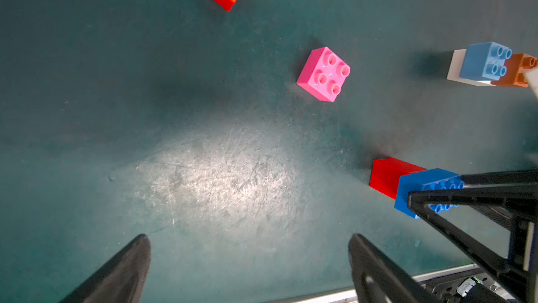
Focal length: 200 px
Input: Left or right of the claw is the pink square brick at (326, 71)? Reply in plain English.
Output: Should be right.
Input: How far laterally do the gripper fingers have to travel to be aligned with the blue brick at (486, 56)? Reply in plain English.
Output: Should be 239 mm to the right.
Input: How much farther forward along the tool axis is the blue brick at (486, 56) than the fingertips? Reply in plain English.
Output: Roughly 152 mm.
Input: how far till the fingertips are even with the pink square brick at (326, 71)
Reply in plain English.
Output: The pink square brick at (326, 71): 109 mm.
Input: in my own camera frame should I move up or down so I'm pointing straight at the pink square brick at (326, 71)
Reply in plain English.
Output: Up, toward the pink square brick at (326, 71).
